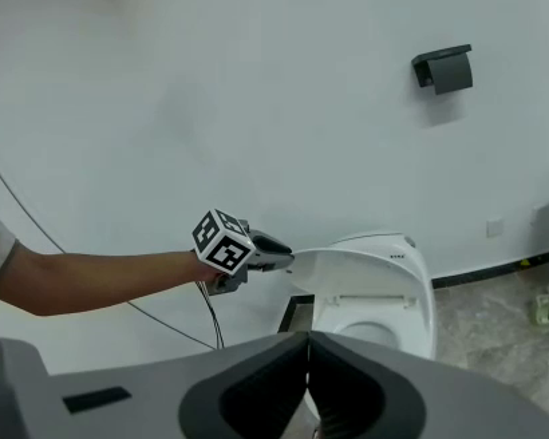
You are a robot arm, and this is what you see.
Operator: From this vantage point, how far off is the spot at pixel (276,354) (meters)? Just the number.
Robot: 0.077
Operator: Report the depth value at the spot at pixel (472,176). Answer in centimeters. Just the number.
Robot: 56.1
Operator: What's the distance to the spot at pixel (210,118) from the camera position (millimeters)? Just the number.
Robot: 877
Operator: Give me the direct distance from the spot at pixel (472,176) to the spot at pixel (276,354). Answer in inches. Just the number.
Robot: 36.5
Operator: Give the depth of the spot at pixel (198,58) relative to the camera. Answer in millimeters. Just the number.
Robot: 744
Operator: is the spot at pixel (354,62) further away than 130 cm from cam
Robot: no
